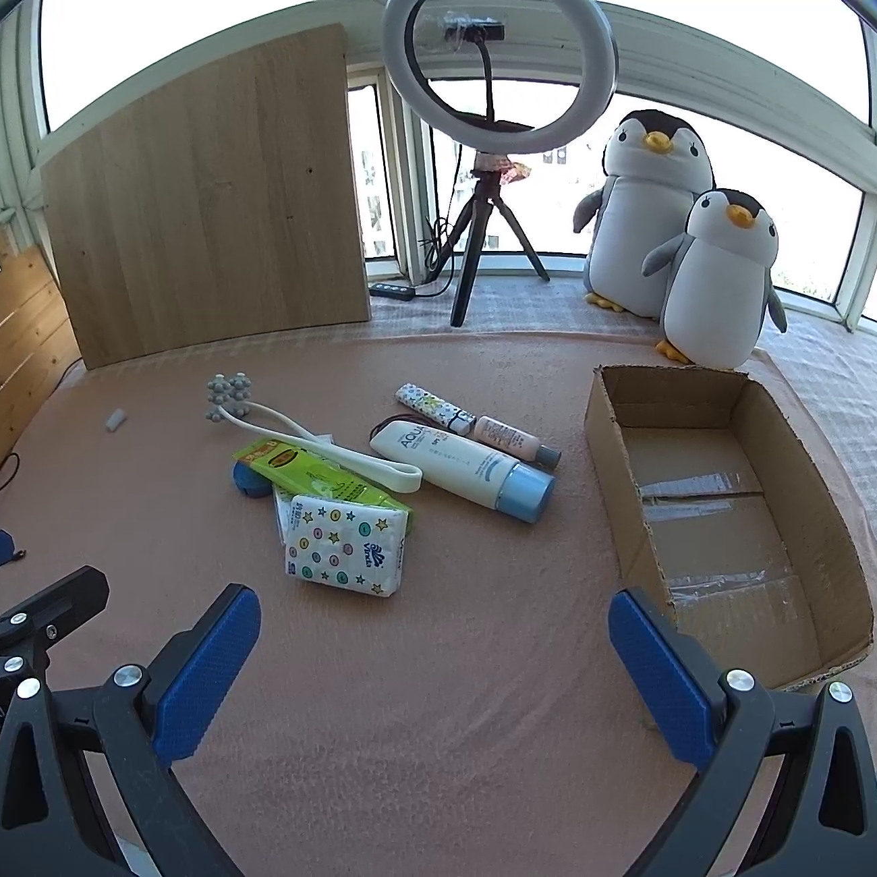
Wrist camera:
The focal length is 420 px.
Q: If this photo were flipped left-to-right, would the green packet at column 297, row 470 appear to the right or left of the blue cap at column 525, row 491?
A: right
Q: After mirroring the image horizontally, which of the two has the smaller x coordinate, the green packet at column 297, row 470 or the blue cap at column 525, row 491?
A: the blue cap
